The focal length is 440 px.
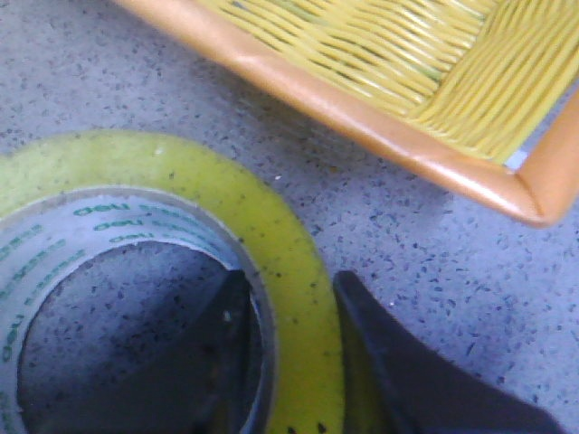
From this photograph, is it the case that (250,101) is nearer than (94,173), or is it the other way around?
(94,173)

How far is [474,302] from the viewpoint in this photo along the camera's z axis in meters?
0.16

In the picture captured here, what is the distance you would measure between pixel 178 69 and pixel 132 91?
0.067 ft

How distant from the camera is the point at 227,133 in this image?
172 mm

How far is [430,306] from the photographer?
0.15 meters

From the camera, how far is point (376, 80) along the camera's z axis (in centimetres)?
17.8

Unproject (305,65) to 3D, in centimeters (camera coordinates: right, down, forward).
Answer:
(0.6, -5.2, 17.4)

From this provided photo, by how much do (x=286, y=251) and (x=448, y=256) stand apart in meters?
0.08

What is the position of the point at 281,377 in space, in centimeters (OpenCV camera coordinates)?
(-0.2, 3.9, 9.7)

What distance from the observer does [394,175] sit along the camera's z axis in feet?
0.56

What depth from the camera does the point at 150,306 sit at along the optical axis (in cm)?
14.8

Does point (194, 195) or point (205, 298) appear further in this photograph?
point (205, 298)

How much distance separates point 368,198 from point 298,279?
0.07m

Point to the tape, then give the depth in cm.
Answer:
(298, 298), 10.3 cm

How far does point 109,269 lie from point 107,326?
0.061ft

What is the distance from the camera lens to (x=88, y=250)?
5.63 inches

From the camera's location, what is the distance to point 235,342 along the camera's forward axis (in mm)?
92

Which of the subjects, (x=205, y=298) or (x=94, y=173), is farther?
(x=205, y=298)
